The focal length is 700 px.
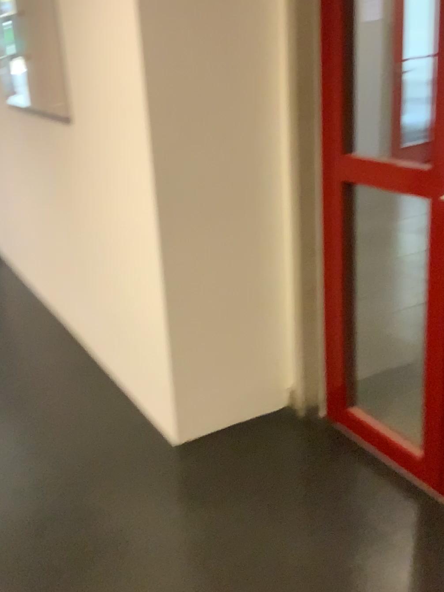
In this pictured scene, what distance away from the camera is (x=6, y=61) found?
3471 millimetres

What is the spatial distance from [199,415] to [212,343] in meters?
0.31

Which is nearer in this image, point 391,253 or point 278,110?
point 278,110

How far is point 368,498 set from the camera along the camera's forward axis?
244cm

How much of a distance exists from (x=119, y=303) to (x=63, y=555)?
0.96 meters

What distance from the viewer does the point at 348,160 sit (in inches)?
91.4

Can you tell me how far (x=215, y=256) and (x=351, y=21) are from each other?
41.5 inches

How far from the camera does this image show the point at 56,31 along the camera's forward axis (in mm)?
2745

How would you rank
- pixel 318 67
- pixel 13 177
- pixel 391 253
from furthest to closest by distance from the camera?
pixel 13 177, pixel 391 253, pixel 318 67

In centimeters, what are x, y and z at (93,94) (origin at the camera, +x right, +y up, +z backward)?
(-47, 74, -253)

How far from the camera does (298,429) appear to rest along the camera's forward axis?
2871 mm

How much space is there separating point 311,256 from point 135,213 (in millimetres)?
669

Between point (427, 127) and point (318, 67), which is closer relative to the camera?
point (427, 127)

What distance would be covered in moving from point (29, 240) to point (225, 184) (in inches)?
64.9

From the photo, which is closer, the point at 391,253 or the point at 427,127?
the point at 427,127

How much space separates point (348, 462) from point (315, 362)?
1.28ft

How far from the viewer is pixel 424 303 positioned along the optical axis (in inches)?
83.6

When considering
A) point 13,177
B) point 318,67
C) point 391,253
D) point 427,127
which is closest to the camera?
point 427,127

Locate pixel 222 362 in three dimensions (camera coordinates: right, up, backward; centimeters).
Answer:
(0, -26, -280)

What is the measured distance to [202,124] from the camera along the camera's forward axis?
2445 millimetres

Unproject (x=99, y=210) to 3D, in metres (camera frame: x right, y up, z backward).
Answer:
(-0.48, 0.34, -2.75)

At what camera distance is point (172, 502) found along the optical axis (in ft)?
8.16

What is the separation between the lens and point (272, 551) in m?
2.23
